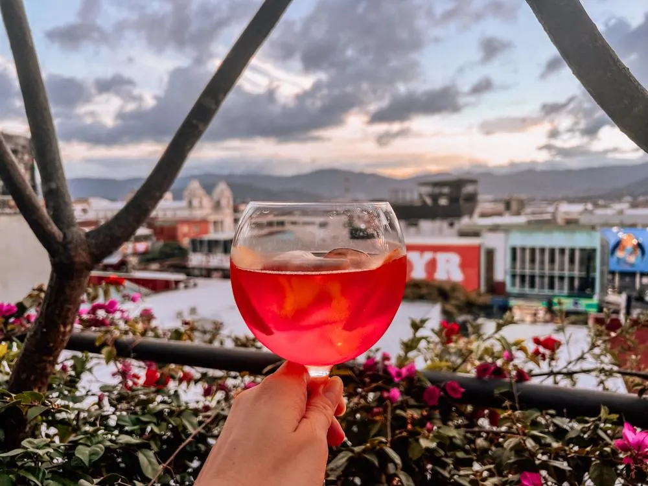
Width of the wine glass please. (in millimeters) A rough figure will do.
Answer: 104 mm
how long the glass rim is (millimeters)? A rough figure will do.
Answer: 88 mm
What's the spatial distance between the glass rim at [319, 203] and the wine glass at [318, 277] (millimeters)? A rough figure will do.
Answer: 46 mm
